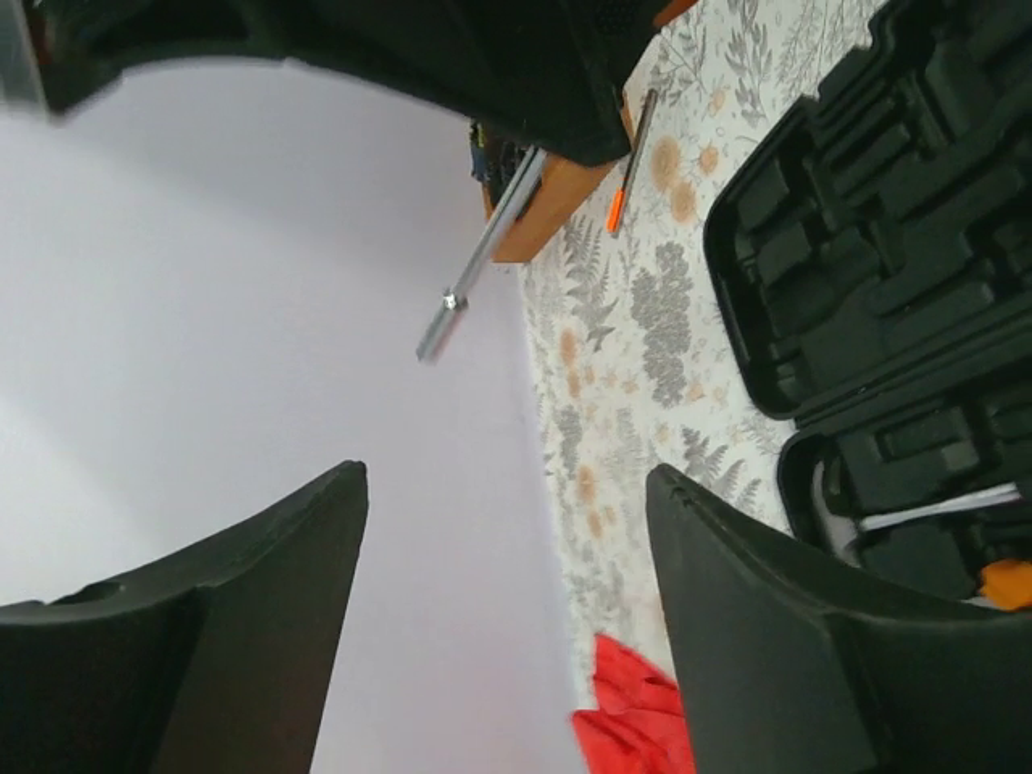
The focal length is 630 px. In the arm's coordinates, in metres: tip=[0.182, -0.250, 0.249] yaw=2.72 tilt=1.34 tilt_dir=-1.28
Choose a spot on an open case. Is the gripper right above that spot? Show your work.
Open case: pixel (903, 242)
Spot straight below the gripper: right of the image
Offset right in the image ≈ -0.063 m
Offset up in the image ≈ 0.081 m
Image right, in the arm's axes = (cos(yaw), sin(yaw)) = (cos(2.72), sin(2.72)) = (-0.912, 0.409)
Image up, in the arm's axes = (-sin(yaw), cos(yaw)) = (-0.409, -0.912)
Move = offset right × image right + offset up × image up = -0.063 × (-0.912, 0.409) + 0.081 × (-0.409, -0.912) = (0.024, -0.100) m
Target = tip + move = (0.182, -0.250) + (0.024, -0.100) = (0.206, -0.350) m
Length of the move = √(0.024² + (-0.100)²) = 0.103 m
Lined up (within 0.02 m)? 0.103 ≥ 0.02, so no
